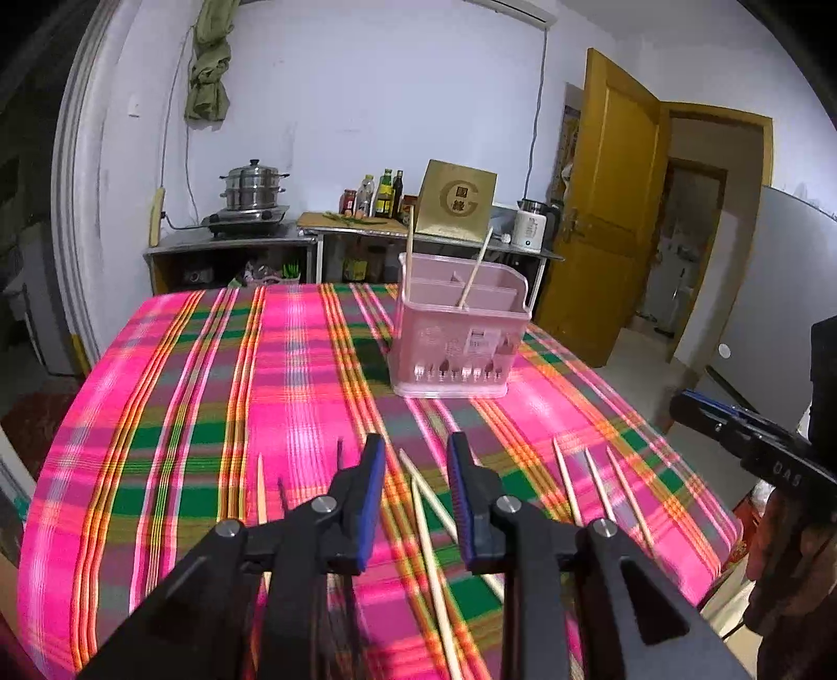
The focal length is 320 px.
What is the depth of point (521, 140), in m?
1.438
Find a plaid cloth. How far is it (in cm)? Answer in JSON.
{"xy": [219, 383], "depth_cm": 32.7}
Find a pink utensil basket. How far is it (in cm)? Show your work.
Location: (445, 350)
Edge pixels: (395, 323), (522, 338)
Apparent span = √((522 − 395)² + (338 − 323)²) = 128 px
True span ≈ 14.5 cm
Depth = focal length × true span / apparent span = 320 × 14.5 / 128 = 36.2 cm
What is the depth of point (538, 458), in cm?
30.4
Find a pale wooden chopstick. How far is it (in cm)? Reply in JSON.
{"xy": [492, 581], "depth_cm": 18.7}
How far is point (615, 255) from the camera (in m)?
1.563
